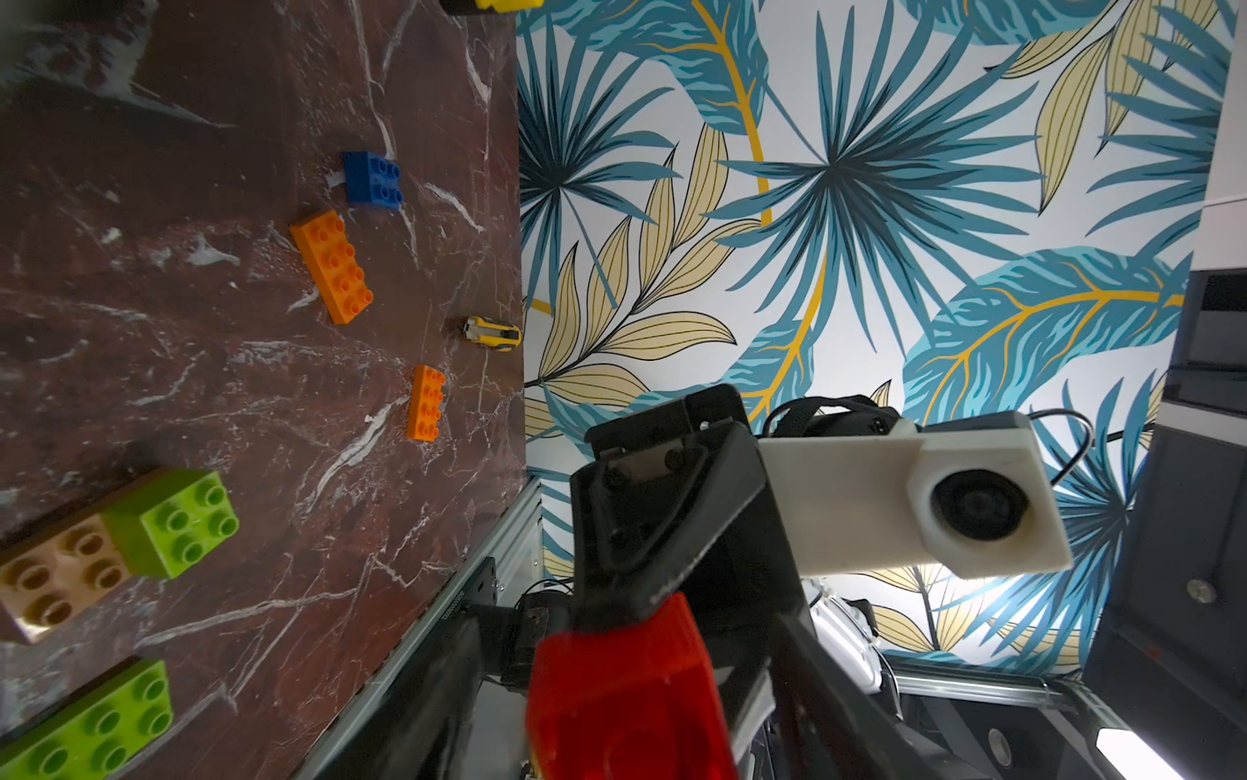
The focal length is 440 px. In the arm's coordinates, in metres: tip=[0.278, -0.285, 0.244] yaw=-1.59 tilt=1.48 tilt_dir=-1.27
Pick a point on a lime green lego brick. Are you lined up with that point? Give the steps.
Lime green lego brick: at (175, 518)
Going straight down, the gripper lands: left of the image
Error right in the image ≈ 0.071 m
Error up in the image ≈ -0.015 m
Image right, in the arm's axes = (cos(yaw), sin(yaw)) = (cos(-1.59), sin(-1.59)) = (-0.019, -1.000)
Image up, in the arm's axes = (-sin(yaw), cos(yaw)) = (1.000, -0.019)
Move = error right * image right + error up * image up = 0.071 * (-0.019, -1.000) + (-0.015) * (1.000, -0.019) = (-0.016, -0.071) m
New position = tip + move = (0.278, -0.285) + (-0.016, -0.071) = (0.262, -0.356) m
Length of the move = sqrt((-0.016)^2 + (-0.071)^2) = 0.073 m
Lined up (within 0.02 m)? 0.073 >= 0.02, so no
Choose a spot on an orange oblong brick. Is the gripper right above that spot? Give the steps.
Orange oblong brick: at (327, 250)
Going straight down, the gripper lands: left of the image
Error right in the image ≈ 0.189 m
Error up in the image ≈ 0.106 m
Image right, in the arm's axes = (cos(yaw), sin(yaw)) = (cos(-1.59), sin(-1.59)) = (-0.019, -1.000)
Image up, in the arm's axes = (-sin(yaw), cos(yaw)) = (1.000, -0.019)
Move = error right * image right + error up * image up = 0.189 * (-0.019, -1.000) + 0.106 * (1.000, -0.019) = (0.102, -0.191) m
New position = tip + move = (0.278, -0.285) + (0.102, -0.191) = (0.380, -0.476) m
Length of the move = sqrt(0.102^2 + (-0.191)^2) = 0.217 m
Lined up (within 0.02 m)? 0.217 >= 0.02, so no
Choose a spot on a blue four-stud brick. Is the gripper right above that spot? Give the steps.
Blue four-stud brick: at (374, 174)
Going straight down, the gripper lands: left of the image
Error right in the image ≈ 0.225 m
Error up in the image ≈ 0.159 m
Image right, in the arm's axes = (cos(yaw), sin(yaw)) = (cos(-1.59), sin(-1.59)) = (-0.019, -1.000)
Image up, in the arm's axes = (-sin(yaw), cos(yaw)) = (1.000, -0.019)
Move = error right * image right + error up * image up = 0.225 * (-0.019, -1.000) + 0.159 * (1.000, -0.019) = (0.155, -0.228) m
New position = tip + move = (0.278, -0.285) + (0.155, -0.228) = (0.433, -0.513) m
Length of the move = sqrt(0.155^2 + (-0.228)^2) = 0.276 m
Lined up (within 0.02 m)? 0.276 >= 0.02, so no
